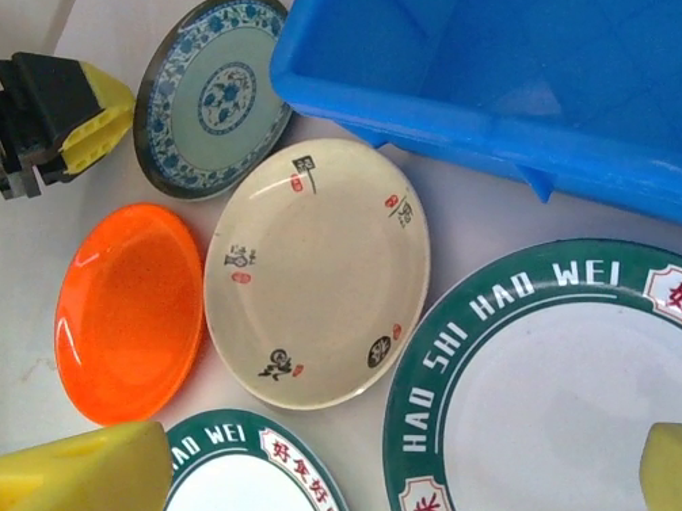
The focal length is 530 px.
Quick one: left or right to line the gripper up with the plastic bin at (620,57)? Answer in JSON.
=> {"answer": "right"}
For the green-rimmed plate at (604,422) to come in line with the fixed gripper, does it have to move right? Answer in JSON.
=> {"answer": false}
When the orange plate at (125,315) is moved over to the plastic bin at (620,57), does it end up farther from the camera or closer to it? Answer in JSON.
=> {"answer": "closer"}
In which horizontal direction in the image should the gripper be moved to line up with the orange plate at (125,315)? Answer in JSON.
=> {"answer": "left"}
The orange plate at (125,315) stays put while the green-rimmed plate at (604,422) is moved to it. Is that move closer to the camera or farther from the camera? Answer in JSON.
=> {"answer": "farther"}
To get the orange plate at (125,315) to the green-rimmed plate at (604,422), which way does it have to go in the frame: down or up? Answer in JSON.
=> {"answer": "down"}
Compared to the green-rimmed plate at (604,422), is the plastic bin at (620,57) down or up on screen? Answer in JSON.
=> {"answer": "up"}
